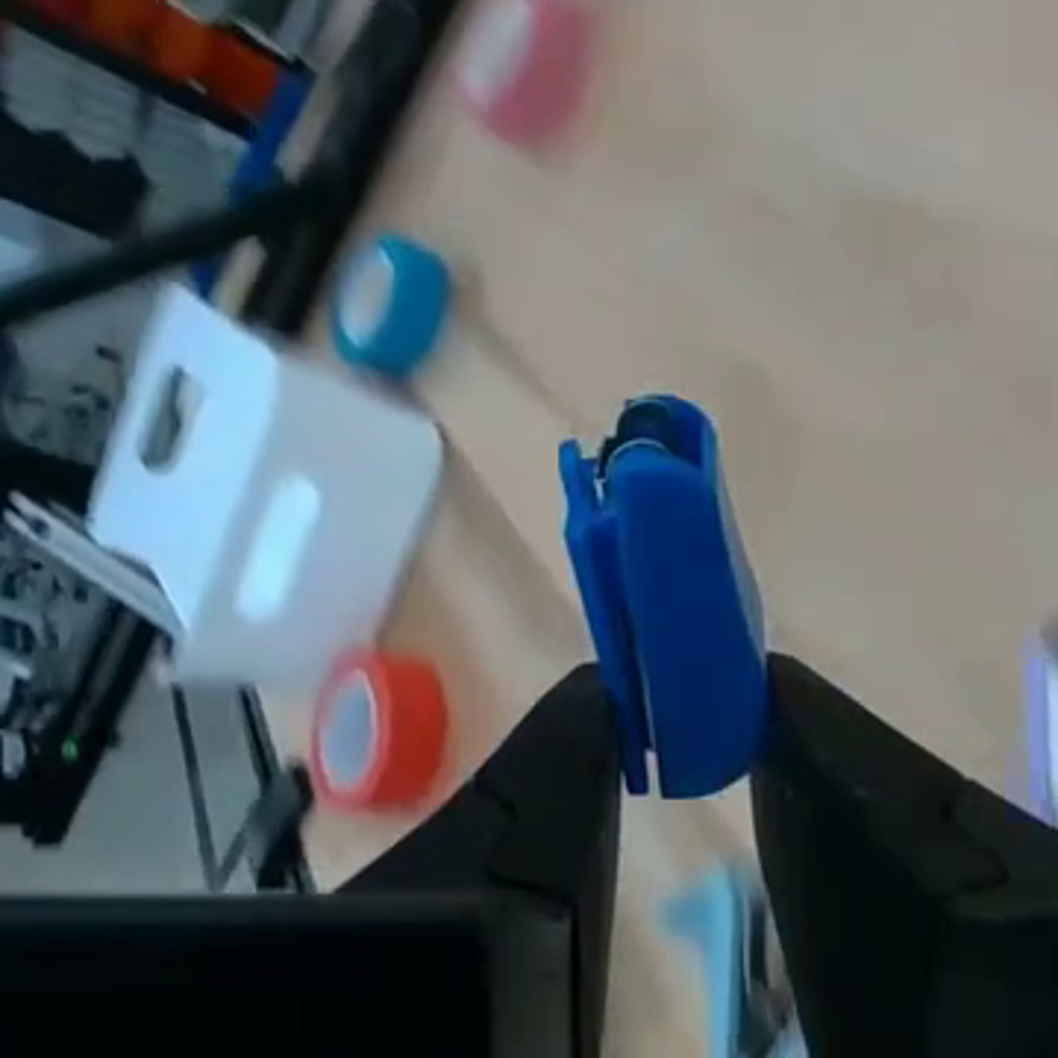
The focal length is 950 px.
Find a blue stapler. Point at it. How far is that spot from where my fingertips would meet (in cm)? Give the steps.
Where the fingertips would meet: at (678, 696), depth ~ 10.9 cm
Blue stapler: at (665, 606), depth ~ 8.8 cm
Forward = object depth - fingertip depth = 8.8 - 10.9 = -2.1 cm
Right of the fingertips ~ -0.3 cm
Down from the fingertips ~ -1.2 cm
Straight-line distance = sqrt(forward**2 + right**2 + down**2) = sqrt((-2.1)**2 + (-0.3)**2 + (-1.2)**2) = 2.4 cm
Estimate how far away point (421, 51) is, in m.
0.502
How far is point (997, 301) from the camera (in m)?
0.227
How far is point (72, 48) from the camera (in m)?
2.187
